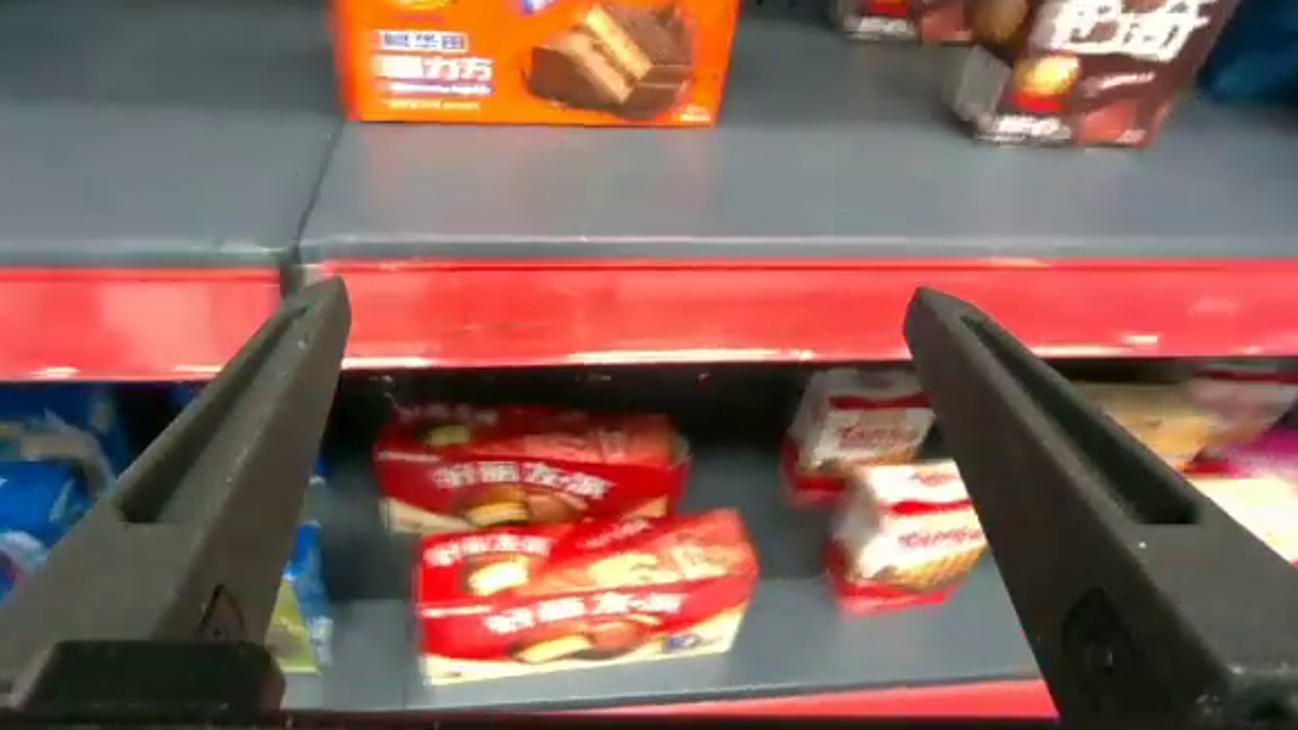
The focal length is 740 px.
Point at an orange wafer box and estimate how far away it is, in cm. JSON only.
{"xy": [538, 19], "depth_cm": 33.5}
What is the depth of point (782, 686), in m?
0.572
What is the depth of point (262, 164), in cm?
32.2
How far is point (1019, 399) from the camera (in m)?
0.097
